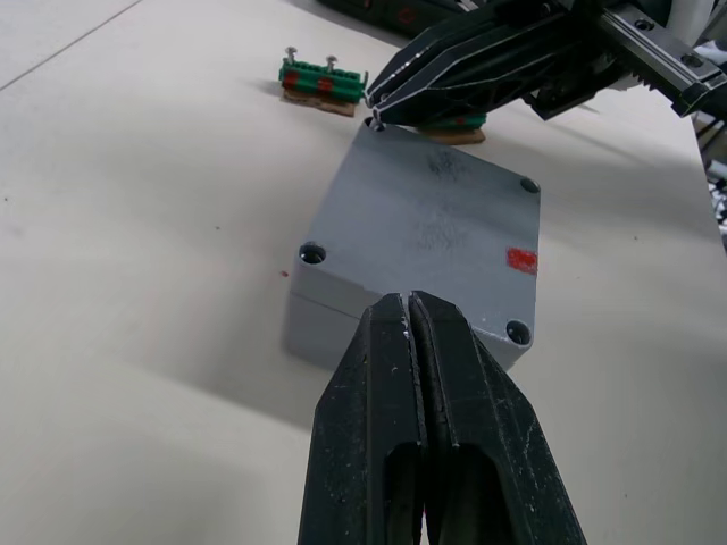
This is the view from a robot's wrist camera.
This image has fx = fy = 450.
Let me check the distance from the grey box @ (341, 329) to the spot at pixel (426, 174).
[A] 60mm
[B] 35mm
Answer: A
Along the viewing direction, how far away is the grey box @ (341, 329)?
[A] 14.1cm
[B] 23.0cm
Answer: A
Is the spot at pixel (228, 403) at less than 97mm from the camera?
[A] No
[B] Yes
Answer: A
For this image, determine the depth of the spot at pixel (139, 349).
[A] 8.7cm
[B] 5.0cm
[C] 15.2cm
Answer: C
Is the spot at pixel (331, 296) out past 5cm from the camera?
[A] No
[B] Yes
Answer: B
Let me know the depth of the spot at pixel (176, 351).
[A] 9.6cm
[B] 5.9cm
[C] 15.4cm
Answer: C
